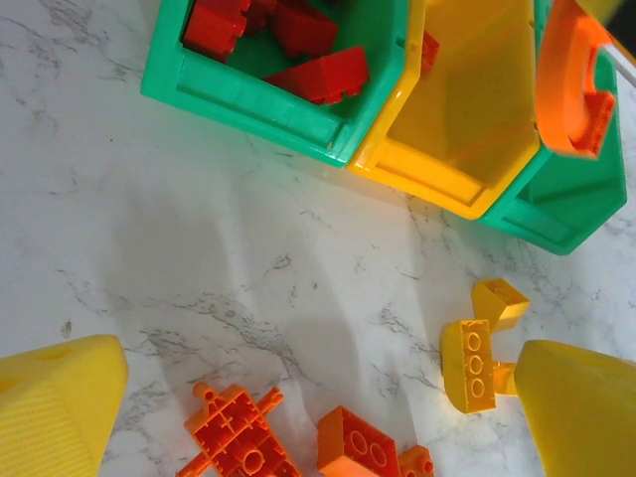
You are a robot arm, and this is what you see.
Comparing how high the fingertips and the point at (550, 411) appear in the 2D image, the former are higher.
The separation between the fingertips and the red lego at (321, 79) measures 15.6 centimetres.
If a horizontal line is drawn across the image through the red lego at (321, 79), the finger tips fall below it.
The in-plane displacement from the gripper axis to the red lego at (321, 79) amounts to 0.1 centimetres left and 4.4 centimetres up.
